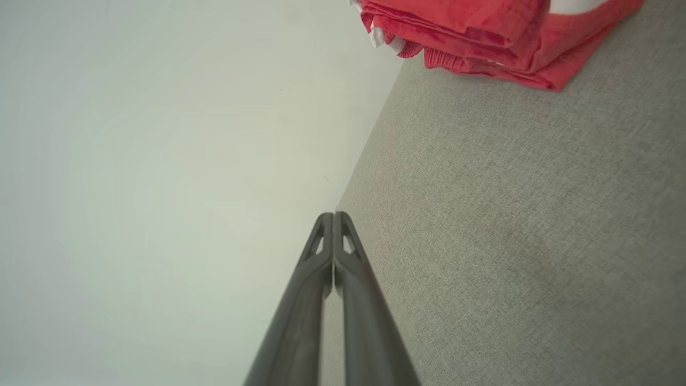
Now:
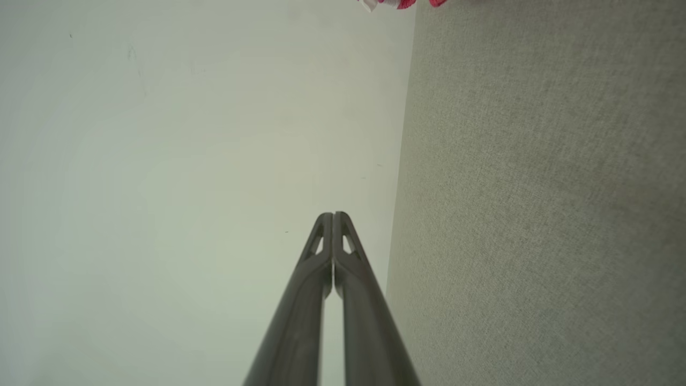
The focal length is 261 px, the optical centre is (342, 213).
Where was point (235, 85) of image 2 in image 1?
[214, 47]
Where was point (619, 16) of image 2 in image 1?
[553, 134]
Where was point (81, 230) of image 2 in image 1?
out of view
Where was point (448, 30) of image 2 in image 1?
[428, 89]
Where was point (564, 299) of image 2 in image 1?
[455, 334]
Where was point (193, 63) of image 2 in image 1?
[176, 5]
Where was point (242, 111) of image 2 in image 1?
[211, 75]
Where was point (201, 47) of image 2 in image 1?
out of view
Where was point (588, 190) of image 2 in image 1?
[495, 253]
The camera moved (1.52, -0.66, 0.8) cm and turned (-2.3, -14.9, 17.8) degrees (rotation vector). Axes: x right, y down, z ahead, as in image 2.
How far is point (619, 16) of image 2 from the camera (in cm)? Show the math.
Match in image 1: (553, 134)
Lens distortion: too large to triangulate
Estimated depth ≈ 11.1 cm
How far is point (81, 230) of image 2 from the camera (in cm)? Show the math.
Match in image 1: out of view, so can't triangulate
Estimated depth ≈ 56.2 cm
